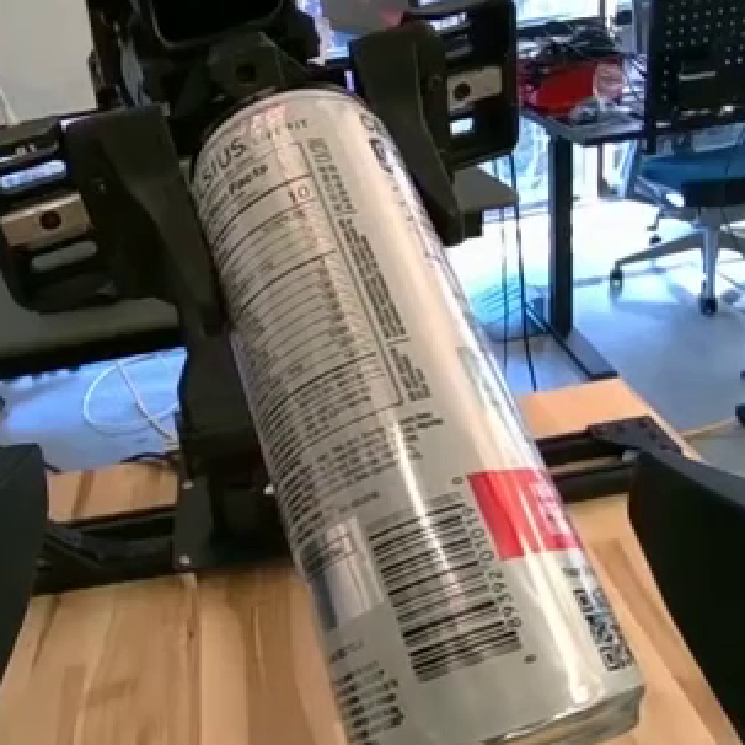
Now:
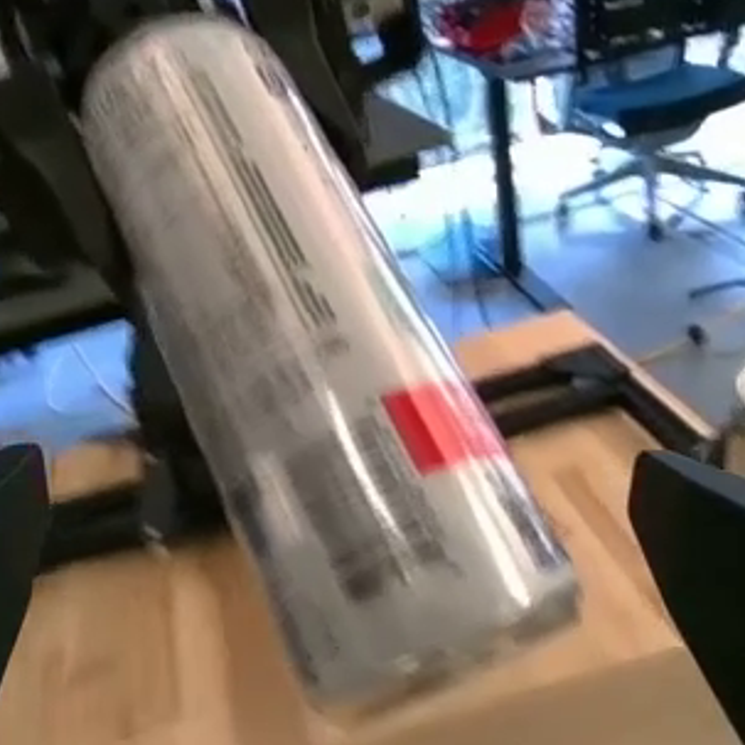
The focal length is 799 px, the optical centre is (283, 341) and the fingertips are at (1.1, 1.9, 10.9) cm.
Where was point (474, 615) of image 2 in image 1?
[538, 706]
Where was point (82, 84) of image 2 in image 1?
[200, 138]
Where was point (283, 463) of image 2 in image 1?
[362, 529]
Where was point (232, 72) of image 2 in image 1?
[348, 143]
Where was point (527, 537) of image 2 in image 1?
[595, 631]
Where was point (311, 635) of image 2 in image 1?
[371, 703]
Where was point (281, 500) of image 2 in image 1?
[356, 565]
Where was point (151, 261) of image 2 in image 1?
[247, 312]
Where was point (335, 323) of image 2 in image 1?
[429, 398]
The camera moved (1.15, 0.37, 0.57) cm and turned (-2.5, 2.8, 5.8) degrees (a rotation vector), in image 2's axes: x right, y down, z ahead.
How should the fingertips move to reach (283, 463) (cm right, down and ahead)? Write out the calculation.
Same point in image 1: (362, 529)
Lens distortion: small
With the camera's turn undone = (362, 529) rotated by (2.5, -2.8, -5.8) degrees = (339, 485)
Shift in x = 339 − 283 = 56 px
Pixels from centre = 339 − 283 = 56 px
Depth = (focal length × move right − pixels from centre × move ahead) / shift = (799 × 1.15 − 56 × 0.57) / 56 = (918.85 − 31.92) / 56 = 886.93 / 56 = 15.8 cm
Right of the camera = (x − centre x) × depth / focal length = (283 − 283) × 15.8 / 799 = 0.0 cm
Down from the camera = (y − centre y) × depth / focal length = (463 − 341) × 15.8 / 799 = 2.4 cm
From the fingertips = (right, down, depth) − fingertips = (0.0, 2.4, 15.8) − (1.1, 1.9, 10.9) = (-1.1, 0.5, 4.9) cm
Between the fingers? no
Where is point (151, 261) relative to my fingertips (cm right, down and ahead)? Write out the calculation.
Same point in image 1: (247, 312)
Lens distortion: small
With the camera's turn undone = (247, 312) rotated by (2.5, -2.8, -5.8) degrees = (203, 283)
Shift in x = 203 − 151 = 52 px
Pixels from centre = 203 − 283 = -80 px
Depth = (focal length × move right − pixels from centre × move ahead) / shift = (799 × 1.15 − (-80) × 0.57) / 52 = (918.85 − (-45.6)) / 52 = 964.45 / 52 = 18.5 cm
Right of the camera = (x − centre x) × depth / focal length = (151 − 283) × 18.5 / 799 = -3.1 cm
Down from the camera = (y − centre y) × depth / focal length = (261 − 341) × 18.5 / 799 = -1.9 cm
From the fingertips = (right, down, depth) − fingertips = (-3.1, -1.9, 18.5) − (1.1, 1.9, 10.9) = (-4.2, -3.8, 7.6) cm
Between the fingers? no
